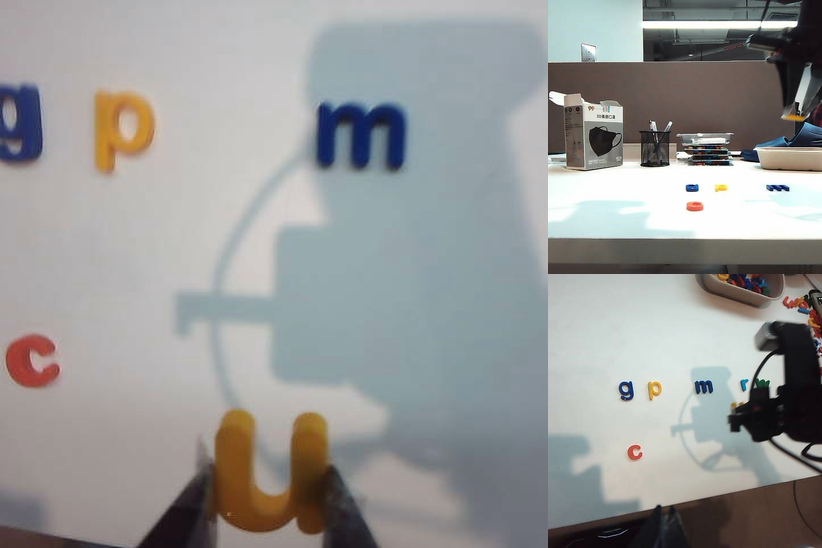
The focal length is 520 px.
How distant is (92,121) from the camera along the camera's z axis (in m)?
0.221

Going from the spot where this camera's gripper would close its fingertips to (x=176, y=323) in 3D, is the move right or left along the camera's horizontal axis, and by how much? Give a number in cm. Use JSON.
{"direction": "left", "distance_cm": 4.1}

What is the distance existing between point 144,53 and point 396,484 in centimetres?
20.4

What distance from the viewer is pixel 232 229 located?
215 mm

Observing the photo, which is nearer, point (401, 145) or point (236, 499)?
point (236, 499)

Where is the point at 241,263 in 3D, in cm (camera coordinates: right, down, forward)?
(-1.3, -0.4, 21.6)

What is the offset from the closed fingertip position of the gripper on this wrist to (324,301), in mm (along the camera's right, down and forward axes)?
(22, -26, 114)

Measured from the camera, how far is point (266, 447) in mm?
228

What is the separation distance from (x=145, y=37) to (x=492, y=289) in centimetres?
16.8

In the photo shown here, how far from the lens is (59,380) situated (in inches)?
9.67

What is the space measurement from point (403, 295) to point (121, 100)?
0.136 m

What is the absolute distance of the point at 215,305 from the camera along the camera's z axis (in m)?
0.222

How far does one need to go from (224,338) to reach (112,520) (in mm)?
108

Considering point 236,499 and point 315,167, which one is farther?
point 315,167

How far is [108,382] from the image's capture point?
0.240 meters

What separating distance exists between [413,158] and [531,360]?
0.091 m

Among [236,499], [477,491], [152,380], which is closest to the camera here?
[236,499]

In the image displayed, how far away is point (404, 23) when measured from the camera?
0.187 m

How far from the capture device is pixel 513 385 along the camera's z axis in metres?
0.199

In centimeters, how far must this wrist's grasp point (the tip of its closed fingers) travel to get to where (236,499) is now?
1.3

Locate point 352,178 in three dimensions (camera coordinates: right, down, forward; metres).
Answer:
(0.030, -0.037, 0.200)

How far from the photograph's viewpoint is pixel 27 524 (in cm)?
26.5

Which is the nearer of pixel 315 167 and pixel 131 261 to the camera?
pixel 315 167

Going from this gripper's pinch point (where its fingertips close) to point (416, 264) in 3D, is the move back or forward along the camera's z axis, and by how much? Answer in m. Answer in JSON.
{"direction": "forward", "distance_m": 0.104}

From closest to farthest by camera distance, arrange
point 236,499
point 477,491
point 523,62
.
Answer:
1. point 236,499
2. point 523,62
3. point 477,491

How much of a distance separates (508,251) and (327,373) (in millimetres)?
87

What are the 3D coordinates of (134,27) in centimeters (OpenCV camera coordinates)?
(-5.5, -9.7, 21.0)
